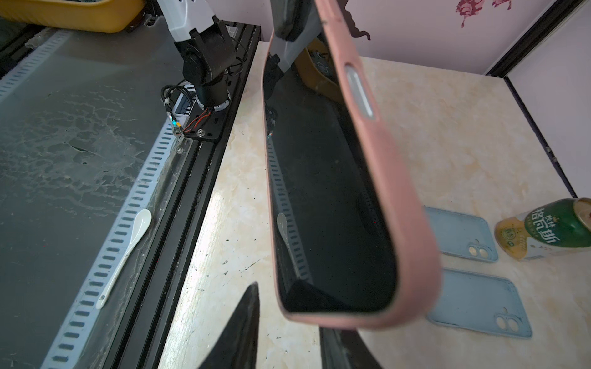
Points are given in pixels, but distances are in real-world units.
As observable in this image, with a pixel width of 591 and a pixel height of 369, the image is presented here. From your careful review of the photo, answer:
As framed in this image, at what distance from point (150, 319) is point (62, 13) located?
0.683 meters

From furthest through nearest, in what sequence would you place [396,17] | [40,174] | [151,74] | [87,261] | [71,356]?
[396,17]
[151,74]
[40,174]
[87,261]
[71,356]

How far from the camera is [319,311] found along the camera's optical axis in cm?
6.5

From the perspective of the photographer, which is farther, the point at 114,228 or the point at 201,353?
the point at 114,228

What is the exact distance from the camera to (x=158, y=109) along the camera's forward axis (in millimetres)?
423

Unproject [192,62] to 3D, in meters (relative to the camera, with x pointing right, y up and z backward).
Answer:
(-0.163, 0.181, -0.316)

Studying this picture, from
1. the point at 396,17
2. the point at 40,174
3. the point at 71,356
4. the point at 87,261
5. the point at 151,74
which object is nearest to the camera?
the point at 71,356

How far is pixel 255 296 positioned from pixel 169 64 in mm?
587

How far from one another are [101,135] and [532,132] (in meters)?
0.946

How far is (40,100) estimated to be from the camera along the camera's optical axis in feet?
1.307

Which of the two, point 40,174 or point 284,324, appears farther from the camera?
point 40,174

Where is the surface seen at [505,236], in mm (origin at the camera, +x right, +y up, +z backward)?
(346, -80, -368)

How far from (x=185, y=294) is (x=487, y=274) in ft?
1.536

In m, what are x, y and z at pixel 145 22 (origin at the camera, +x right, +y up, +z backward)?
(-0.420, 0.425, -0.548)

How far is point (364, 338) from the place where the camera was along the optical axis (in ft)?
0.984

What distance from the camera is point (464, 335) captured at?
31.7 cm

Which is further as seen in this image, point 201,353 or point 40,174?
point 40,174

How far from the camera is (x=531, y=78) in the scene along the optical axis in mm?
576

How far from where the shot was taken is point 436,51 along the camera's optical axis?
0.626 m

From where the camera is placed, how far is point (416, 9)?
54.7 cm

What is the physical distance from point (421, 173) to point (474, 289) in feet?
0.642

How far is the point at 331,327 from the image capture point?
0.070 metres

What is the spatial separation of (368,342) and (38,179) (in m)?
0.568
